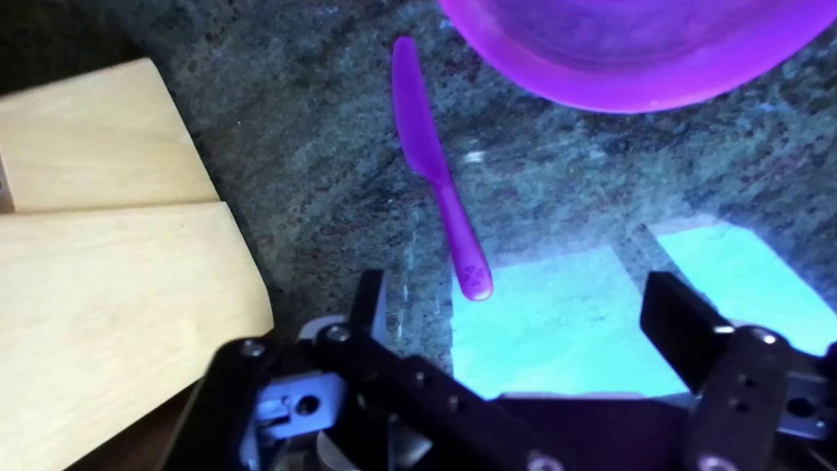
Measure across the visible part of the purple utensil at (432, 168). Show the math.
Actual size ≈ 16.8 cm
Endpoints: (393, 47), (476, 300)
Size in pixels = √((476 − 393)² + (300 − 47)²) = 266 px
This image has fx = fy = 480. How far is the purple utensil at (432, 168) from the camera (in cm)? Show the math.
Distance from the camera = focal length × actual size ÷ size in pixels = 480 × 16.8 ÷ 266 = 30.3 cm
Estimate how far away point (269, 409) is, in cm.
10.4
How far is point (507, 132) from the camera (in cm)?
27.7
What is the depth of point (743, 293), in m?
0.324
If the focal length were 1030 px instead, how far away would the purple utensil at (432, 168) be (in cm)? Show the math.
Distance from the camera = focal length × actual size ÷ size in pixels = 1030 × 16.8 ÷ 266 = 65.1 cm
